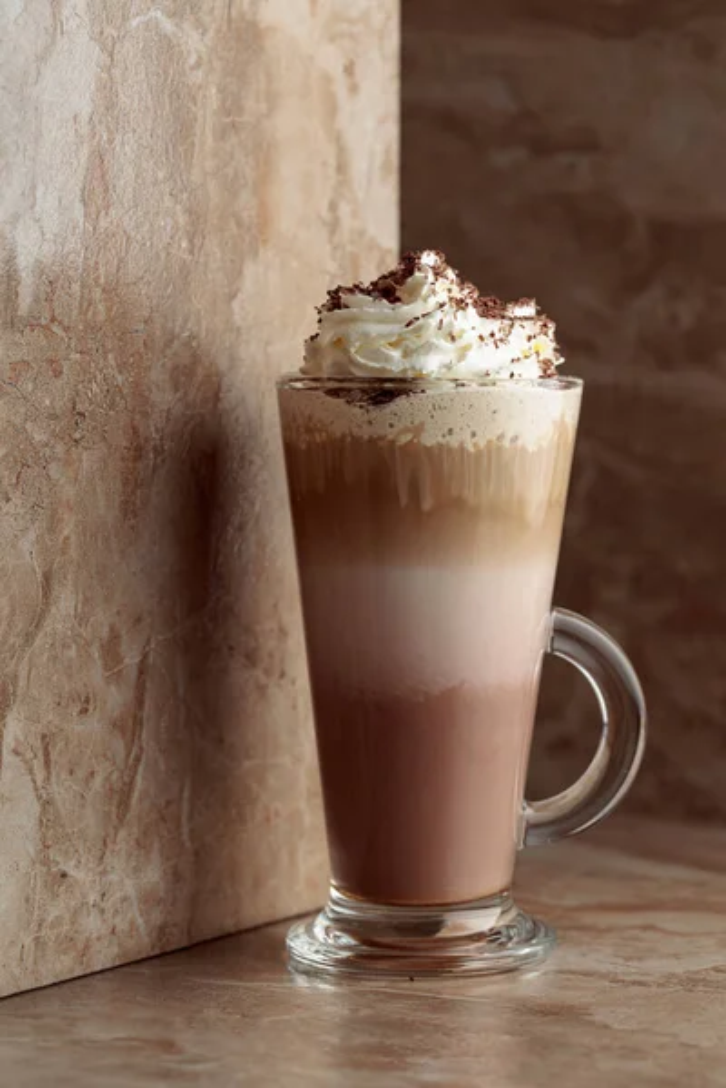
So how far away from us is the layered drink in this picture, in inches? 28.7 inches.
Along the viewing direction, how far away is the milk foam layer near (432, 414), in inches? Its depth is about 28.5 inches.
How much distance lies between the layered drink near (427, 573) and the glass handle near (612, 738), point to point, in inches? Just about 3.3 inches.
